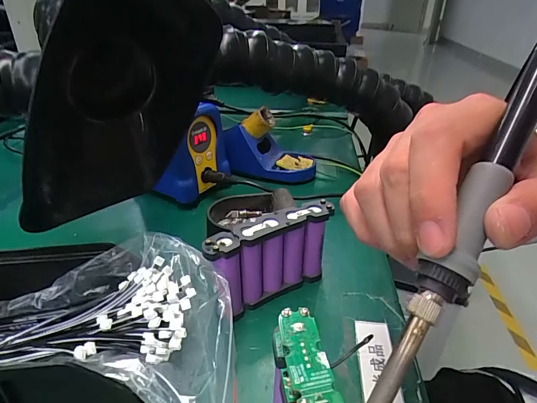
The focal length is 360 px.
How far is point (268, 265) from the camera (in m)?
0.298
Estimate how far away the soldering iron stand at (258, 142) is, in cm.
52.4
